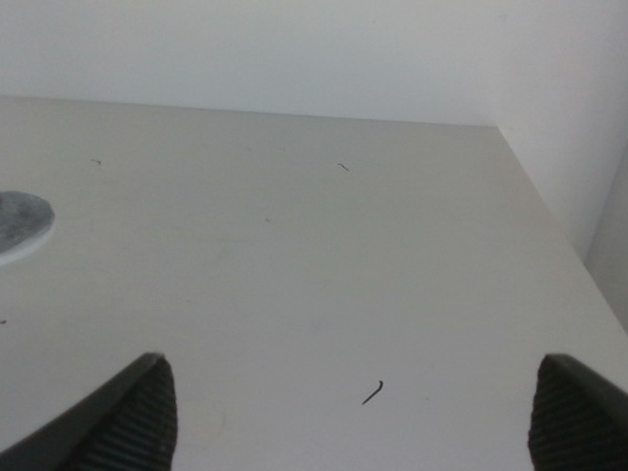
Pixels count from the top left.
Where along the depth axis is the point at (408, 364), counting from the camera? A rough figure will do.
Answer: 32 cm.
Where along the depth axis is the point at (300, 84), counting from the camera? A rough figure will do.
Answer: 61 cm.
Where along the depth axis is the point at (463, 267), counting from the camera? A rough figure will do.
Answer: 40 cm.
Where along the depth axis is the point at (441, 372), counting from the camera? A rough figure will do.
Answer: 32 cm.
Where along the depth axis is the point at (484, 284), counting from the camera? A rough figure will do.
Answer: 39 cm.
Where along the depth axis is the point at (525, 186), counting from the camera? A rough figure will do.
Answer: 51 cm.
